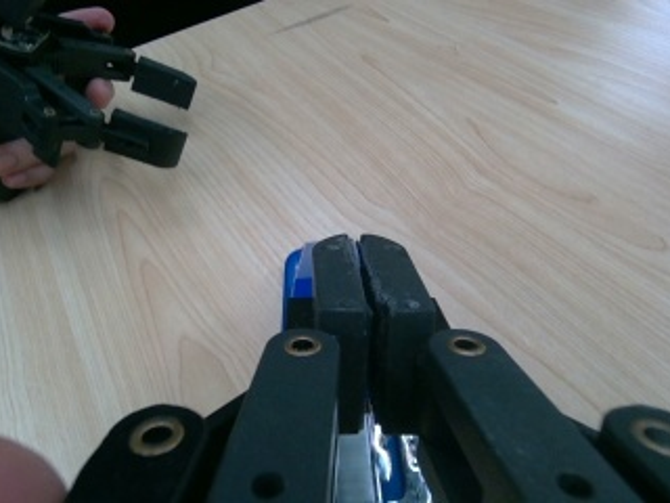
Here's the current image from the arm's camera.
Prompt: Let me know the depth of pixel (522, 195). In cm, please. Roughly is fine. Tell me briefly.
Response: It's roughly 26 centimeters from the lens.

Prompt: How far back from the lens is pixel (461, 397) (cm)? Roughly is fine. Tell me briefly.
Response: Depth: 6 centimeters.

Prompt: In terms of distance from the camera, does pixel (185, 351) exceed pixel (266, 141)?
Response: no

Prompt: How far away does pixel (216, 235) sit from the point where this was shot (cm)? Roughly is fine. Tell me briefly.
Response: Close to 26 centimeters.

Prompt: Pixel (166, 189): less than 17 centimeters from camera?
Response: no

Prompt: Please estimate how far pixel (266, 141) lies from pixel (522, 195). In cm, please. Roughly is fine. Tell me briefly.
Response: The distance is about 17 centimeters.

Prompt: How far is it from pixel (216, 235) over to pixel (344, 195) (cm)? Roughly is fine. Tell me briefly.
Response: Close to 8 centimeters.

